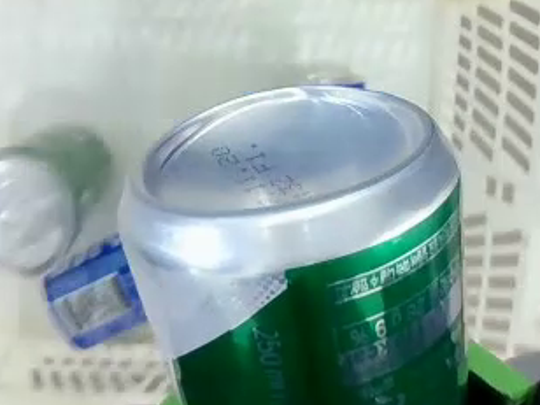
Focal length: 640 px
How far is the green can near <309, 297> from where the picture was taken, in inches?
3.6 inches
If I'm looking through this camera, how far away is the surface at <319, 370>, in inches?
3.8 inches
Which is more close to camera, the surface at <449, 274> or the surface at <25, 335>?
the surface at <449, 274>
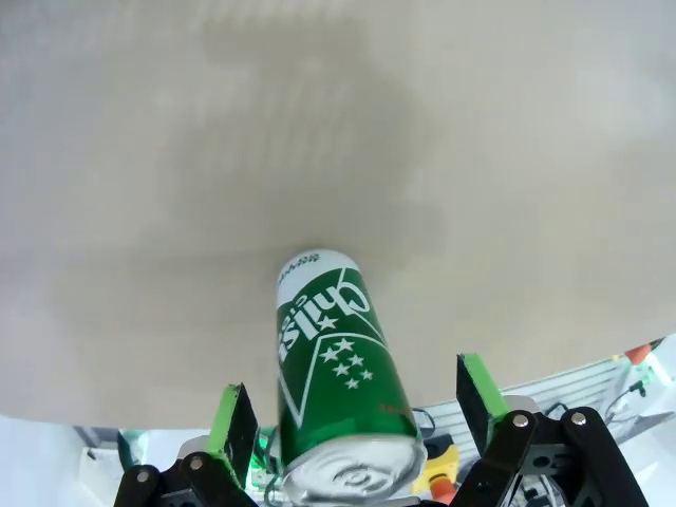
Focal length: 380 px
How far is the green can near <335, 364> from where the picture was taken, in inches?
5.2 inches
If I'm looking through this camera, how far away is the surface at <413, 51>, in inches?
6.7 inches
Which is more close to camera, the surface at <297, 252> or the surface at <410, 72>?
the surface at <410, 72>
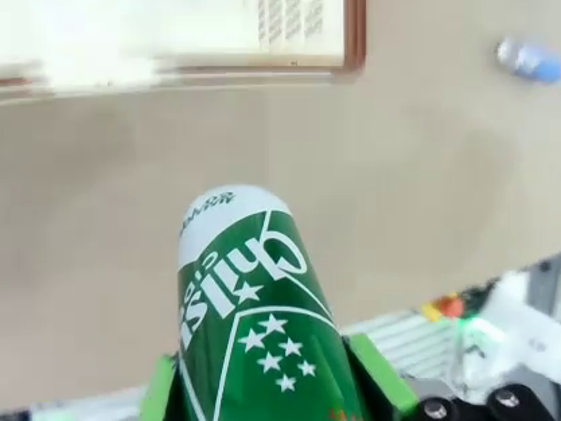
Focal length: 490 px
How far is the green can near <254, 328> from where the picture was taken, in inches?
4.9 inches
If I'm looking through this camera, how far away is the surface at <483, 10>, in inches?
28.6 inches
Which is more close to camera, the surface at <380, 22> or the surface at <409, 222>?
the surface at <380, 22>
